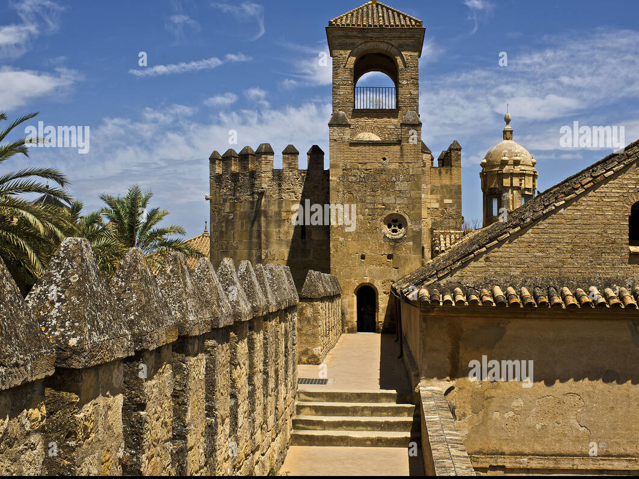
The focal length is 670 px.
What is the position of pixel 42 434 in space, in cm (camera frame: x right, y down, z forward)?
(-128, 90, 309)

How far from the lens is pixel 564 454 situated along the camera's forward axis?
32.5ft

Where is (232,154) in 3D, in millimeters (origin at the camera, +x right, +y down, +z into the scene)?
(-4114, -4002, 31519)

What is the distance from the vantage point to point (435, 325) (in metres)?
10.2

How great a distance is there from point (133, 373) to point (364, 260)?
22760 mm

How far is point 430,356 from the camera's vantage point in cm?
1021

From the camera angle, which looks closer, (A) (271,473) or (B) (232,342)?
(B) (232,342)

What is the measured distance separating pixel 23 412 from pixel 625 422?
30.6 ft

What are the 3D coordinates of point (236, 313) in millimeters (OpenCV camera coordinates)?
(-764, 676, 6138)

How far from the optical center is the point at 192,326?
474 centimetres

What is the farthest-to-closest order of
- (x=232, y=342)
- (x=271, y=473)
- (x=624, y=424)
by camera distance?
(x=624, y=424) > (x=271, y=473) > (x=232, y=342)

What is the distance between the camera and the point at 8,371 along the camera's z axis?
2.61 metres

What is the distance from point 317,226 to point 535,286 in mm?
20564

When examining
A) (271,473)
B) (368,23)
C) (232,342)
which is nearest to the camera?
(232,342)

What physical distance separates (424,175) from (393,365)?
16.1 meters

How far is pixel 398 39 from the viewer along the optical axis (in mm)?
28248

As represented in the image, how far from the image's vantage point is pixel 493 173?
77.5 feet

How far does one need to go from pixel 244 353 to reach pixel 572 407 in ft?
18.8

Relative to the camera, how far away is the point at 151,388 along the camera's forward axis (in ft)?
13.4

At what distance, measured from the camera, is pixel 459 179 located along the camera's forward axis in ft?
102

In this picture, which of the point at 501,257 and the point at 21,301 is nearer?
the point at 21,301

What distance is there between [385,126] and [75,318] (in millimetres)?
26024

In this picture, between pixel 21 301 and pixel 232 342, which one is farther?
pixel 232 342
